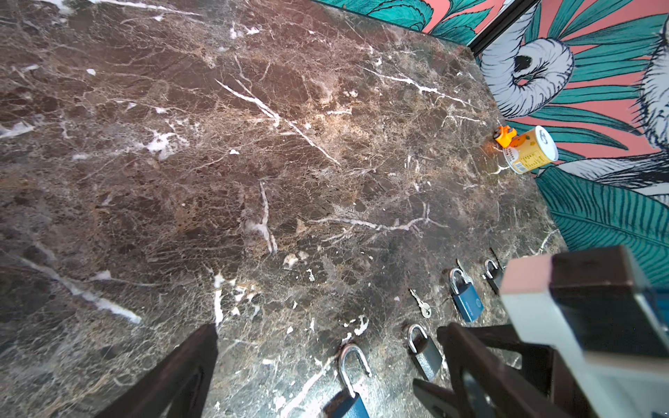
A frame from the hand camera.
Trimming one side off the image so that the blue padlock at column 465, row 296 stays in, which side goes, the right or left?
A. right
B. left
B. left
Starting at the middle of the photo, does the path to the blue padlock at column 465, row 296 head away from or towards the right border?
A. towards
B. away from
A. towards
If grasping right here misses the grey padlock at column 428, row 359, was the gripper too far to the right or left in the camera view?
A. left
B. right
A. left
